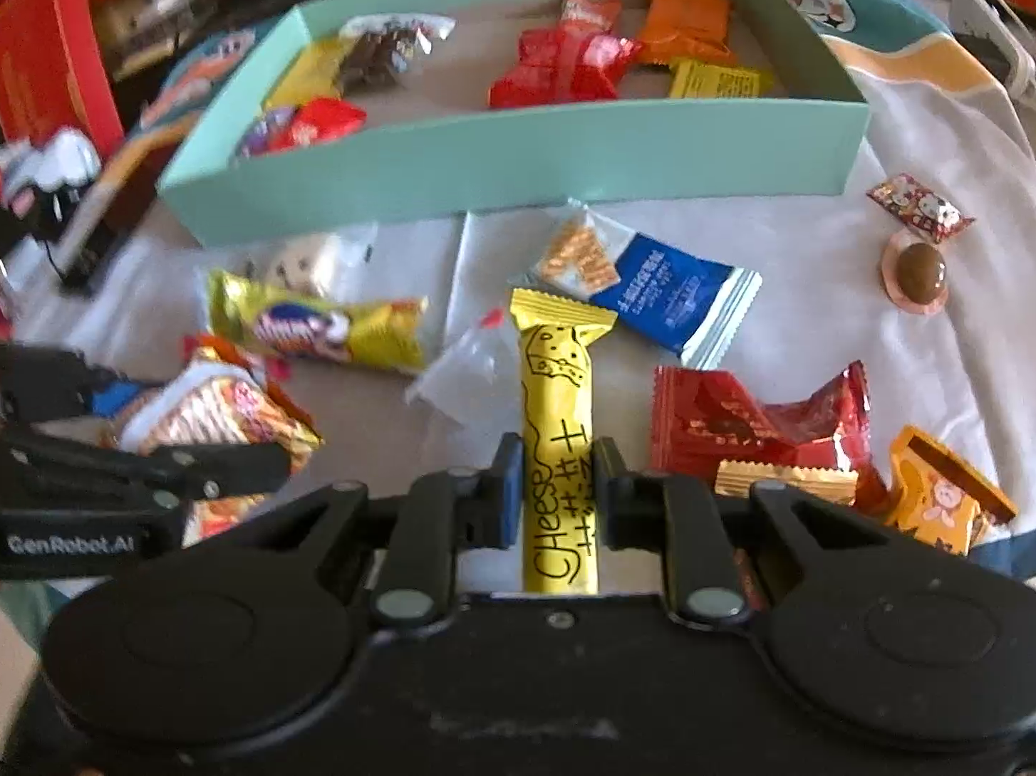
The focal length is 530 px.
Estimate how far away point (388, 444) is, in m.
0.203
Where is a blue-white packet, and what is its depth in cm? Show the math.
Pixel: (686, 302)
Endpoints: (545, 247), (738, 326)
Apparent size = sqrt((738 - 545)^2 + (326 - 247)^2) = 209 px
Physical size: about 9.1 cm
Distance = focal length * physical size / apparent size = 530 * 9.1 / 209 = 23.1 cm
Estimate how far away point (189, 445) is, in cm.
13.2
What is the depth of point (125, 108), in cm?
59.9
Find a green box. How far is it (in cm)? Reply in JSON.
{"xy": [658, 147], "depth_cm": 23.1}
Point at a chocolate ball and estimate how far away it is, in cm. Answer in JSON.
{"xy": [920, 263], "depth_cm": 20.6}
